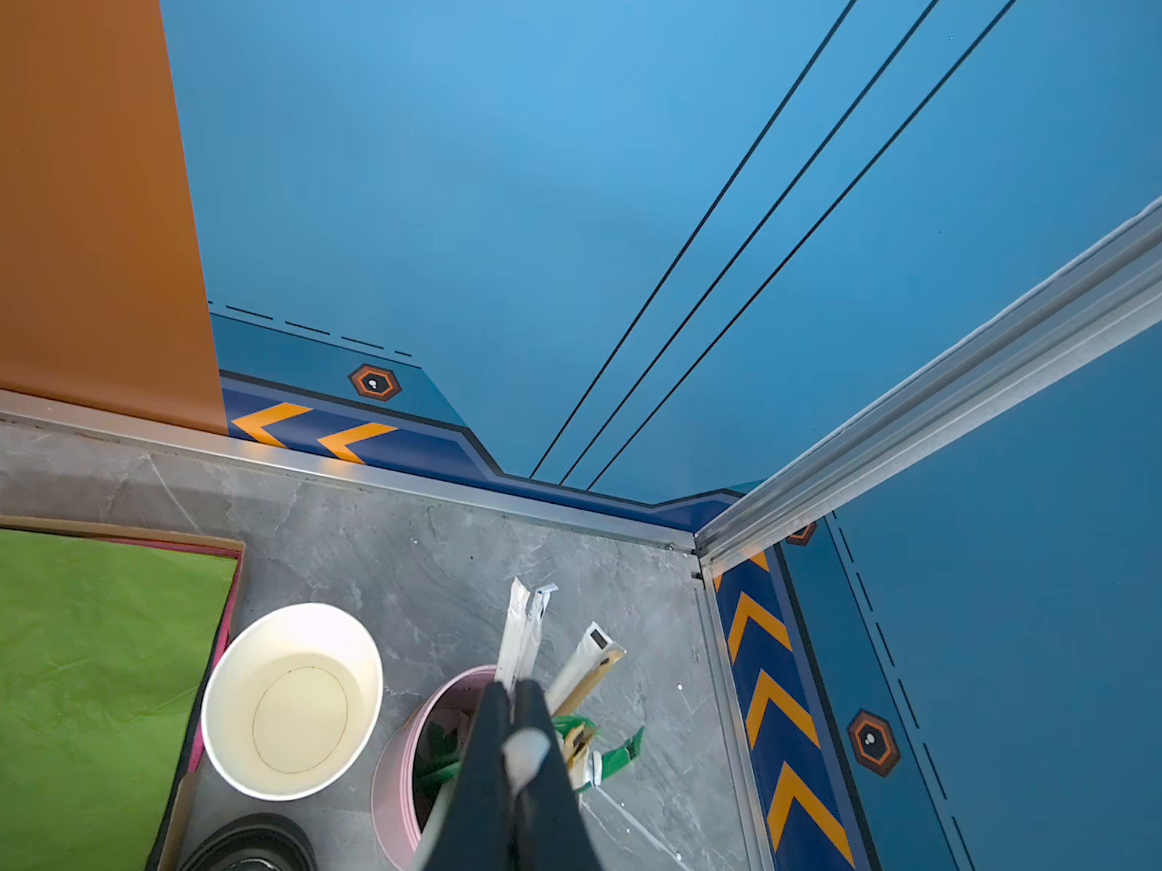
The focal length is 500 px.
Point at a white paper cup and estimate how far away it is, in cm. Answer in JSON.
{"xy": [290, 710], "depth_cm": 34.4}
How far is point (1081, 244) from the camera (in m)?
0.34
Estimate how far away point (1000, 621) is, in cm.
37.7
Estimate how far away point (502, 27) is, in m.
0.25
